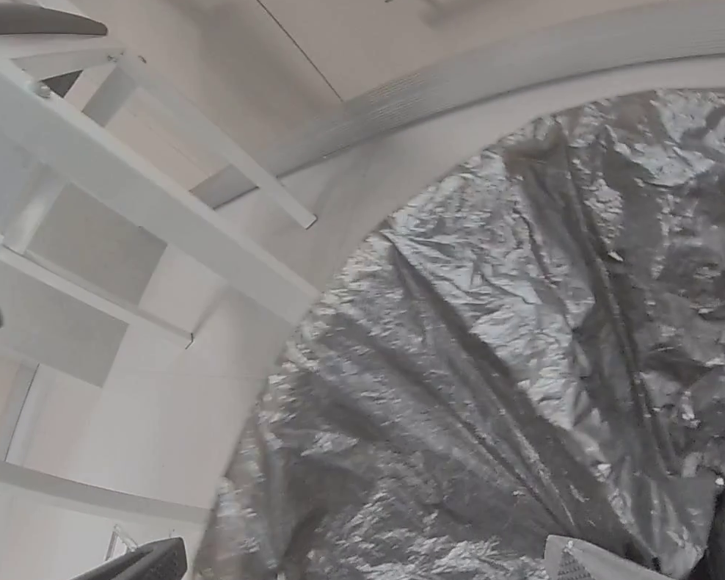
1. Of the two, pixel (x=436, y=163) and pixel (x=45, y=125), which is closest to the camera?
pixel (x=45, y=125)
2. What's the straight distance from pixel (x=620, y=175) over to pixel (x=103, y=218)?
1194mm
3. Of pixel (x=620, y=175) and pixel (x=152, y=290), which one is farther from the camera?
pixel (x=152, y=290)
